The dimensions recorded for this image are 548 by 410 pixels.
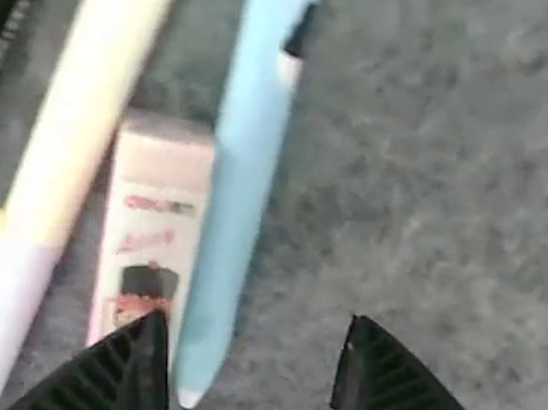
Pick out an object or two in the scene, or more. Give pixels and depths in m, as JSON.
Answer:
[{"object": "pink eraser", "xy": [142, 261], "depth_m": 0.115}, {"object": "blue pen", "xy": [251, 128], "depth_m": 0.112}]

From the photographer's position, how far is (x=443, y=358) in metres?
0.14

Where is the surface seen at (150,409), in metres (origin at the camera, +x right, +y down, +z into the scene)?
(-0.022, 0.036, 0.116)

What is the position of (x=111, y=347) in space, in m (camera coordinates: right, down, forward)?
(-0.028, 0.025, 0.113)

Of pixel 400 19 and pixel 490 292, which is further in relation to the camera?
pixel 490 292

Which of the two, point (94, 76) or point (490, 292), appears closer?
point (94, 76)

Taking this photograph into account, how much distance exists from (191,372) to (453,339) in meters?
0.06

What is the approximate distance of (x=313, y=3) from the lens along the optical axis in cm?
10.9

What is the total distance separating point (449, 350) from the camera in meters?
0.14

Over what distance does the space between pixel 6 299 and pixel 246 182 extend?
0.166 feet

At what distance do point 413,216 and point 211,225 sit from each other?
40 millimetres

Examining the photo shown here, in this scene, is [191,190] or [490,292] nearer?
[191,190]

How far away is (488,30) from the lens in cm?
11.7

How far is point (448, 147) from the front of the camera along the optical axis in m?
0.12

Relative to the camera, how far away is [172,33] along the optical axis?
0.11m

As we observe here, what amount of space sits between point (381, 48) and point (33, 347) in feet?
0.30

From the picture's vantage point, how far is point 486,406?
149 mm

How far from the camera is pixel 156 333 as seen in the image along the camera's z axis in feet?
0.39
